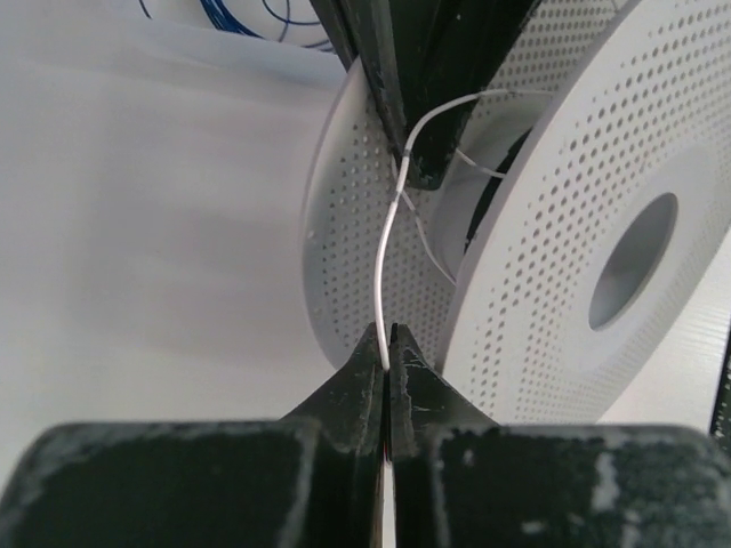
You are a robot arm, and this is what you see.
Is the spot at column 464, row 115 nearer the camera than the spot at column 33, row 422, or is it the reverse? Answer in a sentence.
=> Pretty sure it's the spot at column 464, row 115.
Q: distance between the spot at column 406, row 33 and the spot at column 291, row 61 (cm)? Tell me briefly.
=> Approximately 22.7 cm.
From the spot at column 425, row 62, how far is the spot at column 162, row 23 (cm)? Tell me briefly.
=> Around 26.3 cm.
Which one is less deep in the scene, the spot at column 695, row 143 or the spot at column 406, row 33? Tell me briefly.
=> the spot at column 406, row 33
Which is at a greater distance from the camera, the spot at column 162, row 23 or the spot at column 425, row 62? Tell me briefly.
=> Looks like the spot at column 162, row 23.
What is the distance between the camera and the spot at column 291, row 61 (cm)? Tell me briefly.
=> Depth: 33.2 cm.
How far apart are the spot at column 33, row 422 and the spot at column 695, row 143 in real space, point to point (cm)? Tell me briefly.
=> Around 39.3 cm, point to point.
